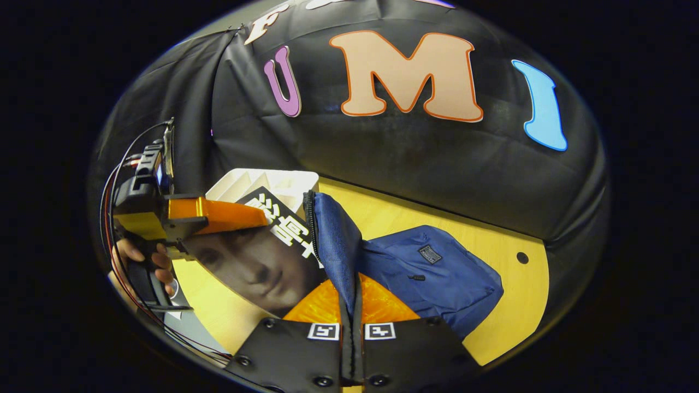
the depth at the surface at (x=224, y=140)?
0.734 metres.
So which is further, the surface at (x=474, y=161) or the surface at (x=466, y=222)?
The surface at (x=466, y=222).
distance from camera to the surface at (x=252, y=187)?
0.412 metres.
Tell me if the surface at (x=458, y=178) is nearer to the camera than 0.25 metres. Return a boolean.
False
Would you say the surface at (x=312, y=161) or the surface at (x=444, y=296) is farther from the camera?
The surface at (x=312, y=161).
